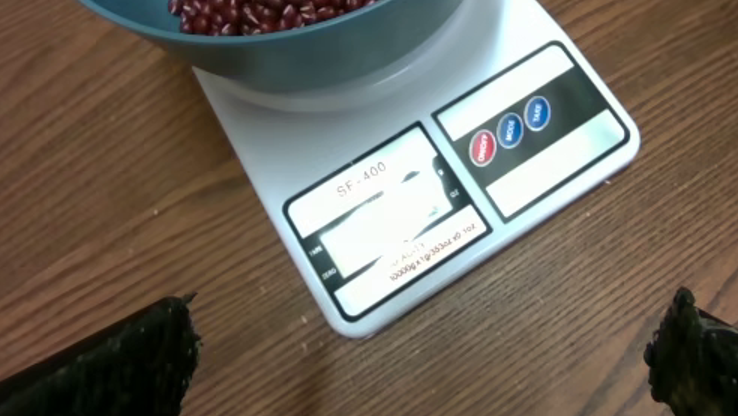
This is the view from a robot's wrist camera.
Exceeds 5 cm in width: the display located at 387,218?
yes
